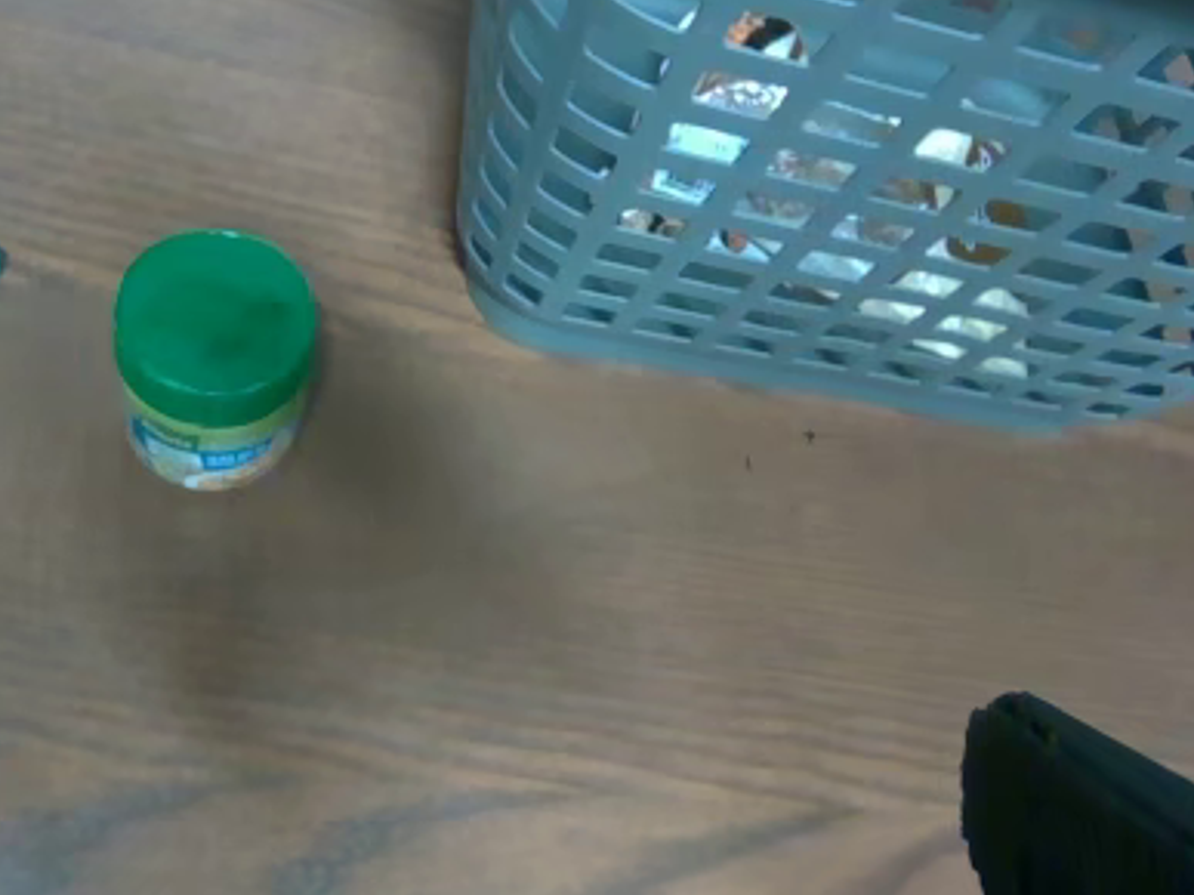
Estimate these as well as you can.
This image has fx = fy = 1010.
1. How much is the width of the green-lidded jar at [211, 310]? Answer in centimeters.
The physical width of the green-lidded jar at [211, 310] comes out to 6.3 centimeters.
